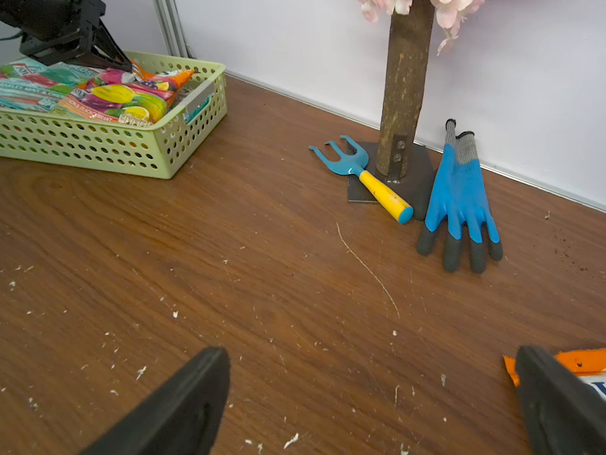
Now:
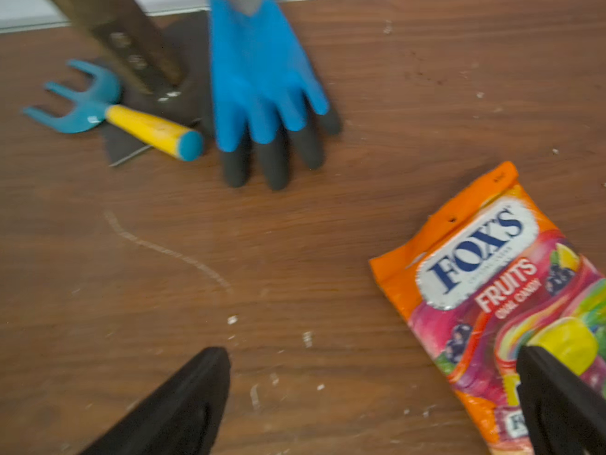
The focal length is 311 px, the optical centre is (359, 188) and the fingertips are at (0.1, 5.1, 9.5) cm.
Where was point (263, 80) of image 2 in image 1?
[461, 204]
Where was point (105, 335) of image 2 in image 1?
[314, 291]
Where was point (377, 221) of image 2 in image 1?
[514, 333]
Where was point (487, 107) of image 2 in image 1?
out of view
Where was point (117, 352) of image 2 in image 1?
[318, 306]
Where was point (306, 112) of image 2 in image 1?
[483, 236]
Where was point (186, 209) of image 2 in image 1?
[383, 249]
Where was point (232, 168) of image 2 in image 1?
[425, 242]
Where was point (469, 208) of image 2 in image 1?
[595, 365]
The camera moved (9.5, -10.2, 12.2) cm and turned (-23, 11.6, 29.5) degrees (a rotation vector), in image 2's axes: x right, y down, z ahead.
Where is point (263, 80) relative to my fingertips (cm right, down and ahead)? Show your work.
Same point in image 1: (461, 204)
Lens distortion: small
With the camera's turn undone = (461, 204) rotated by (23, -11.6, -29.5) degrees = (364, 42)
Disparity in x = 364 − 263 = 101 px
Pixels from centre = 364 − 359 = 5 px
Depth = (focal length × move right − pixels from centre × move ahead) ÷ disparity = (311 × 9.5 − 5 × 12.2) ÷ 101 = (2954.5 − 61) ÷ 101 = 2893.5 ÷ 101 = 28.6 cm
Right of the camera ≈ -8.9 cm
Down from the camera ≈ -9.3 cm
From the fingertips = (right, down, depth) − fingertips = (-8.9, -9.3, 28.6) − (0.1, 5.1, 9.5) = (-9.0, -14.4, 19.1) cm
Between the fingers? no
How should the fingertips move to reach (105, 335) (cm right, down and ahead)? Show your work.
Same point in image 1: (314, 291)
Lens distortion: small
With the camera's turn undone = (314, 291) rotated by (23, -11.6, -29.5) degrees = (279, 193)
Disparity in x = 279 − 105 = 174 px
Pixels from centre = 279 − 359 = -80 px
Depth = (focal length × move right − pixels from centre × move ahead) ÷ disparity = (311 × 9.5 − (-80) × 12.2) ÷ 174 = (2954.5 − (-976)) ÷ 174 = 3930.5 ÷ 174 = 22.6 cm
Right of the camera ≈ -18.6 cm
Down from the camera ≈ 10.0 cm
From the fingertips = (right, down, depth) − fingertips = (-18.6, 10.0, 22.6) − (0.1, 5.1, 9.5) = (-18.7, 4.9, 13.1) cm
Between the fingers? no
